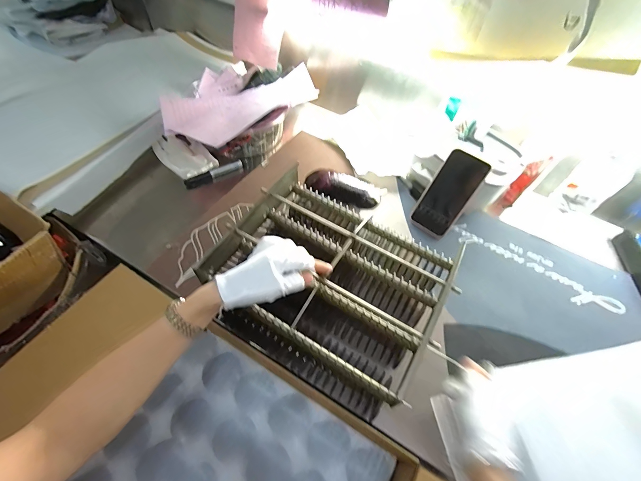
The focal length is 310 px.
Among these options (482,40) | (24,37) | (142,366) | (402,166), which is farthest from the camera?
(24,37)

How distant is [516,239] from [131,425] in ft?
2.464

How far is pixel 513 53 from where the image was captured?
565 millimetres

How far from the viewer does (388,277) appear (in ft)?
1.556

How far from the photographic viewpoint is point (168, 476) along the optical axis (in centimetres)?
44.6

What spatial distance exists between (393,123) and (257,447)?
0.712 metres

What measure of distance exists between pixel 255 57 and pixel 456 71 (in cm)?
45.6

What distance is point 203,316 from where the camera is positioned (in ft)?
1.214

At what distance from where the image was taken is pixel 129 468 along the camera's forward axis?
1.467 feet

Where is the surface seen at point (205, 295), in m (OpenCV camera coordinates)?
(-0.137, 0.066, 0.372)

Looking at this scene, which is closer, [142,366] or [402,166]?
[142,366]

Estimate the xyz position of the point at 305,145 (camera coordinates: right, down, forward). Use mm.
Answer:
(-34, -213, 702)

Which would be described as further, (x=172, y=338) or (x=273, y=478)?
(x=273, y=478)

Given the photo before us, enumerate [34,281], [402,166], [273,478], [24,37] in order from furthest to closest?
1. [24,37]
2. [402,166]
3. [34,281]
4. [273,478]

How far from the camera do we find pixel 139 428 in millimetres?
473

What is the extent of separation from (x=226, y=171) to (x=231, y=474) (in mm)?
535

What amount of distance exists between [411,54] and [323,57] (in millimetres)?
282

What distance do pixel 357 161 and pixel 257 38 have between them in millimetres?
368

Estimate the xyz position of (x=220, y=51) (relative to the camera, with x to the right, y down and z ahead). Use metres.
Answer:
(-0.289, -0.545, 0.902)

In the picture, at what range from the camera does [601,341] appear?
50.2 centimetres

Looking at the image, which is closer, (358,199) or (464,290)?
(464,290)

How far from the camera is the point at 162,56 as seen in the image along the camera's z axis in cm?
88.1

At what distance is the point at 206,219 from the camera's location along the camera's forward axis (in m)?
0.602
